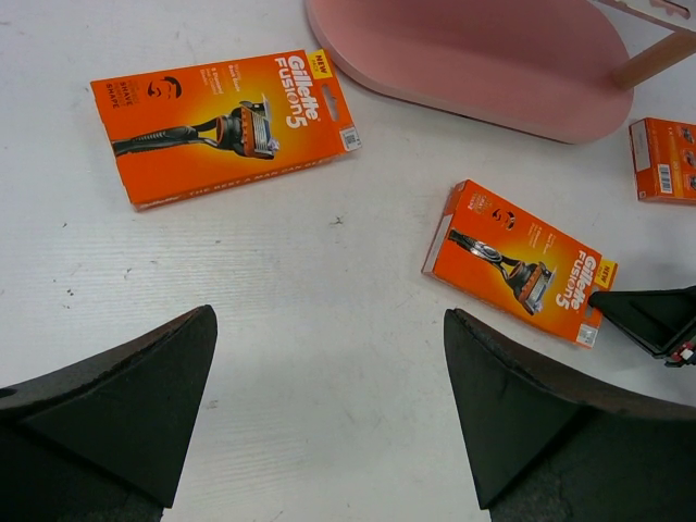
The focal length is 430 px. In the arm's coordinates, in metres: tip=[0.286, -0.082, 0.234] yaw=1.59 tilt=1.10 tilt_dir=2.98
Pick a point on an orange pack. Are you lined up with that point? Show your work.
Orange pack: at (194, 131)
Where the gripper would land if it went straight down: (256, 331)
Offset right in the image ≈ -0.060 m
Offset up in the image ≈ 0.155 m
Image right, in the arm's axes = (cos(yaw), sin(yaw)) = (cos(1.59), sin(1.59)) = (-0.019, 1.000)
Image up, in the arm's axes = (-sin(yaw), cos(yaw)) = (-1.000, -0.019)
Move = offset right × image right + offset up × image up = -0.060 × (-0.019, 1.000) + 0.155 × (-1.000, -0.019) = (-0.154, -0.063) m
Target = tip + move = (0.286, -0.082) + (-0.154, -0.063) = (0.132, -0.145) m
Distance to move = √((-0.154)² + (-0.063)²) = 0.166 m
Lined up (within 0.02 m)? 0.166 ≥ 0.02, so no
